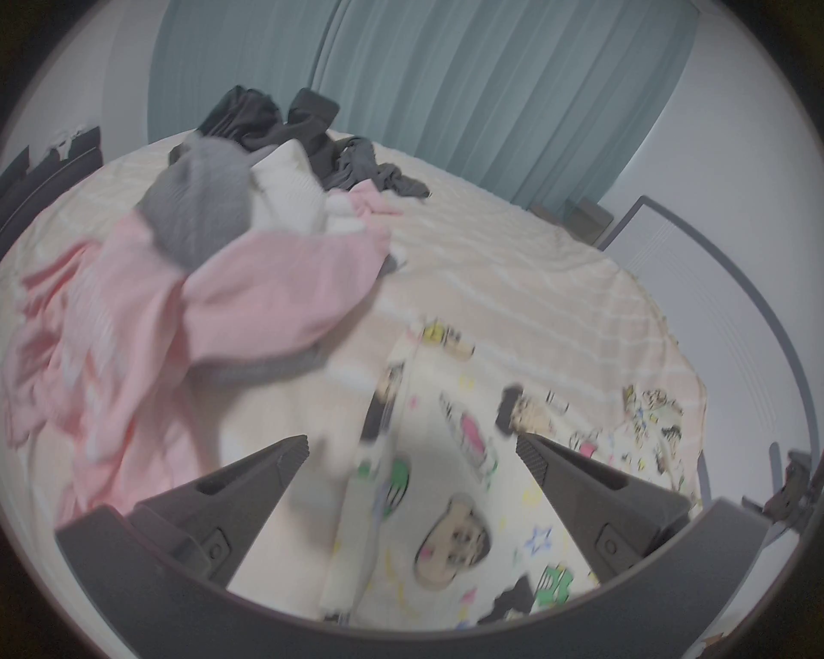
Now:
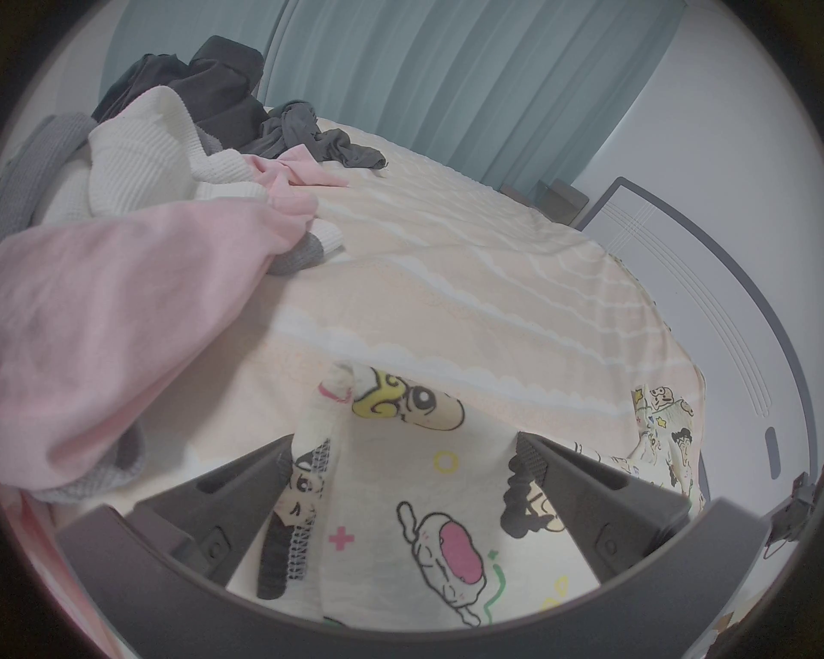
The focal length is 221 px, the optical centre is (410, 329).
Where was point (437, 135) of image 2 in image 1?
[471, 155]
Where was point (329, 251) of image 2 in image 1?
[400, 264]
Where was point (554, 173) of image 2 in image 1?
[581, 191]
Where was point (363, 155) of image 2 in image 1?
[412, 187]
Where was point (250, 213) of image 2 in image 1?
[370, 242]
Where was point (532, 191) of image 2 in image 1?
[561, 208]
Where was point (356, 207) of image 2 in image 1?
[411, 233]
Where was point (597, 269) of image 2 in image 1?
[608, 285]
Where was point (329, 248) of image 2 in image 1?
[400, 262]
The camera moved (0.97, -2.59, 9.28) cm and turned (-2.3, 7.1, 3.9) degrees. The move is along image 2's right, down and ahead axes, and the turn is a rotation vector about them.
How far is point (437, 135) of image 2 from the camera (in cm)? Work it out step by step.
Match in image 1: (471, 155)
Lens distortion: too large to triangulate
Depth ≈ 86.0 cm
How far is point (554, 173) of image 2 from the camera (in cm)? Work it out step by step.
Match in image 1: (581, 191)
Lens distortion: too large to triangulate
Depth ≈ 101.3 cm
